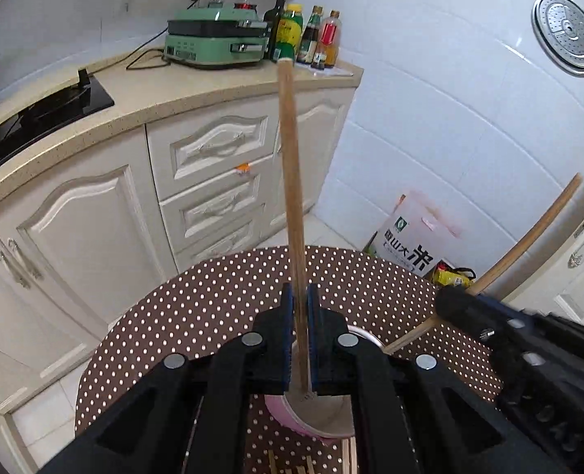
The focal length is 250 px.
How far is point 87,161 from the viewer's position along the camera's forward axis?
1.097 ft

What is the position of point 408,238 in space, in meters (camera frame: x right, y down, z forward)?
(0.420, 0.005, 0.844)

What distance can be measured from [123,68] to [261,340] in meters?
0.912

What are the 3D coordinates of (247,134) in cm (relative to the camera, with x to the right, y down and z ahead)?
(-12.0, -27.6, 63.2)

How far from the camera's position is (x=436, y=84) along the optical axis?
632 millimetres

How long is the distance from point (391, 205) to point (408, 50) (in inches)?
25.21

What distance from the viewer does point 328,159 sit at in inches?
42.57

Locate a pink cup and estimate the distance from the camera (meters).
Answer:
(298, 419), 0.115 meters

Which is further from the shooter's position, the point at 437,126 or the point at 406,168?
the point at 406,168

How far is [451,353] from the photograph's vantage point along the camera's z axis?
26.0 centimetres

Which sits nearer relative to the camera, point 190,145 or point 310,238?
point 190,145

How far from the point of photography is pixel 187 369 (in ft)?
0.209

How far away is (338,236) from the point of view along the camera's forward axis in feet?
4.307

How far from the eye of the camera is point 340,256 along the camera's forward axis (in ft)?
1.094

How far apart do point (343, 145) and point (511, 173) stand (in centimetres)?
70.4

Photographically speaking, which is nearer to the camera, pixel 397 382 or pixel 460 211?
pixel 397 382

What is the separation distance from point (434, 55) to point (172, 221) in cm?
97.3

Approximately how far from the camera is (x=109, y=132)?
13.08 inches

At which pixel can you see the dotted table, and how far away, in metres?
(216, 303), 0.259 metres
